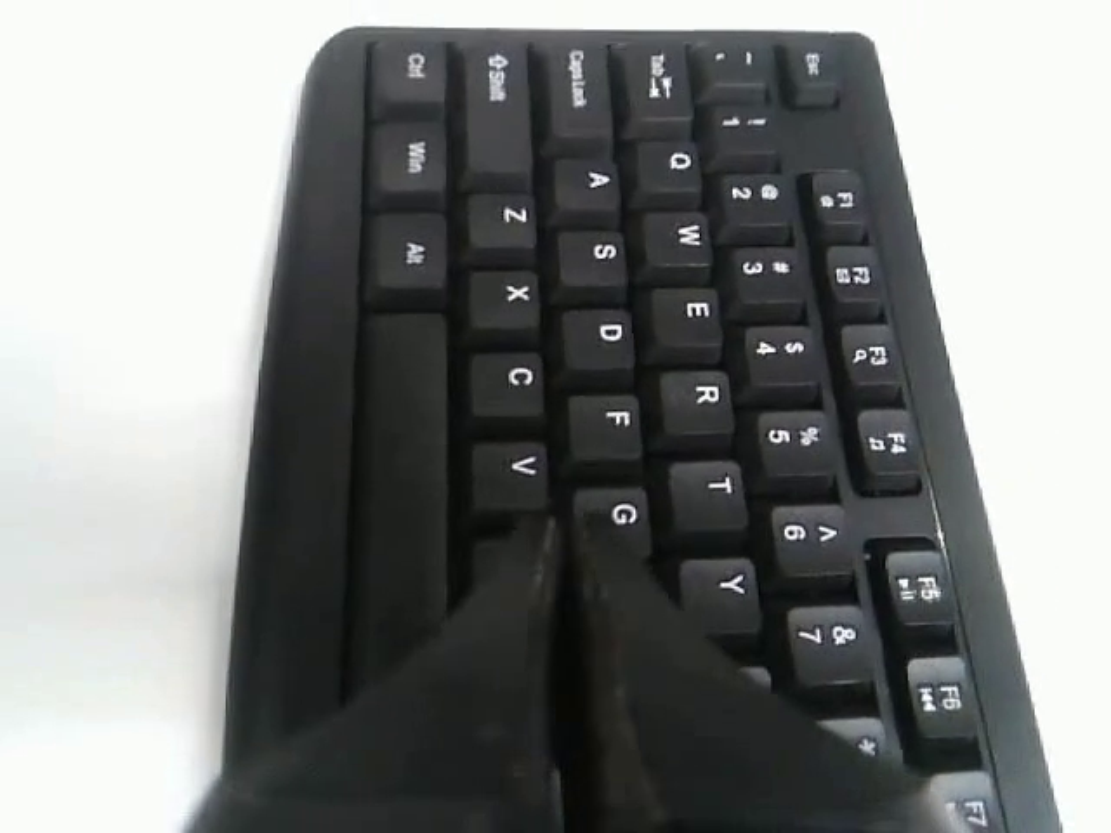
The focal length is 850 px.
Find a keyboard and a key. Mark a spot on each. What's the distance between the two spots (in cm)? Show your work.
Keyboard: at (599, 273), depth: about 18.0 cm
Key: at (407, 243), depth: about 18.0 cm
Offset in the image plane: about 4.1 cm
Depth offset = 18.0 - 18.0 = 0.0 cm
Distance = sqrt(offset in the image plane^2 + depth offset^2) = sqrt(4.1^2 + 0.0^2) = 4.1 cm
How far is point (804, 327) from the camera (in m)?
0.179
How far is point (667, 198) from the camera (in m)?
0.190
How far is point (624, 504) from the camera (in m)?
0.162
